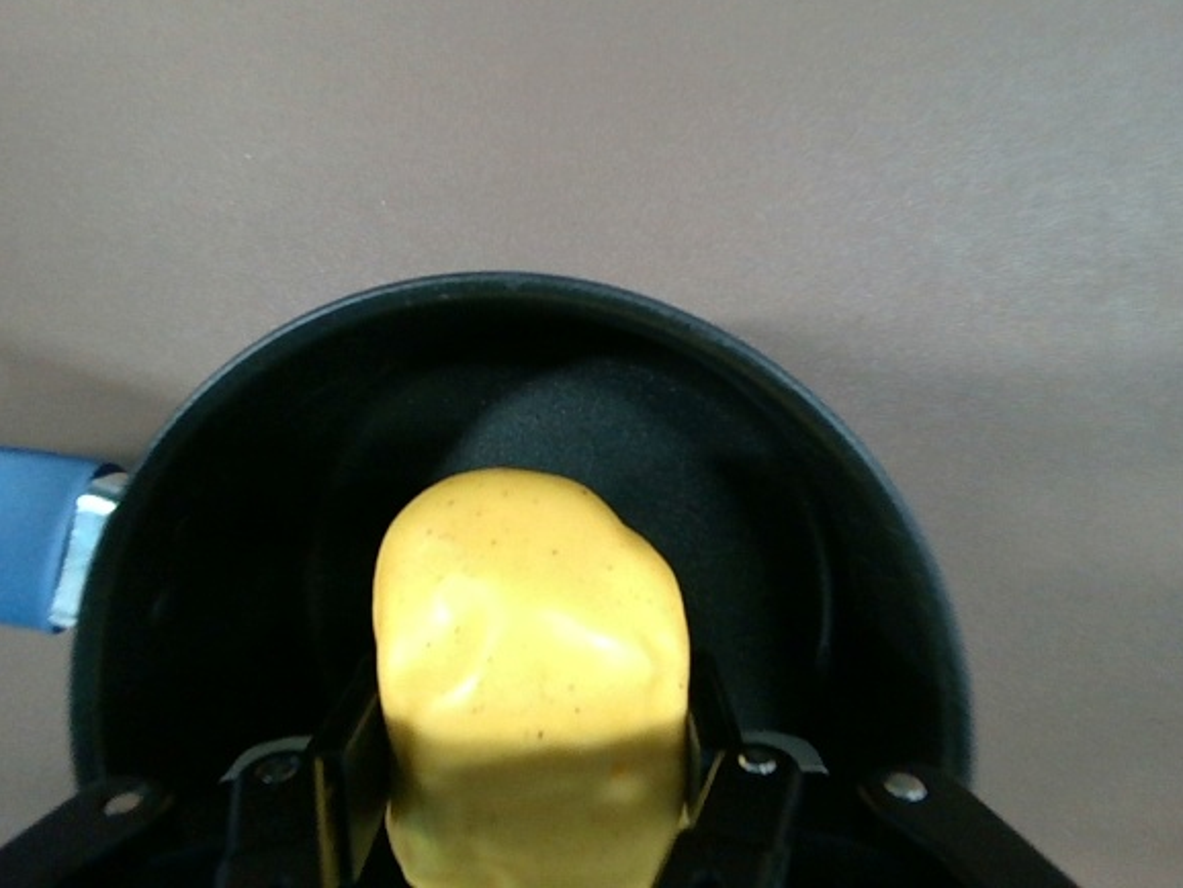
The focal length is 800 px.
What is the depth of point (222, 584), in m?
0.191
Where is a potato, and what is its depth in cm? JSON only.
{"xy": [533, 674], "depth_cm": 12.4}
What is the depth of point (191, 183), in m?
0.231
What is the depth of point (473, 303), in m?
0.139
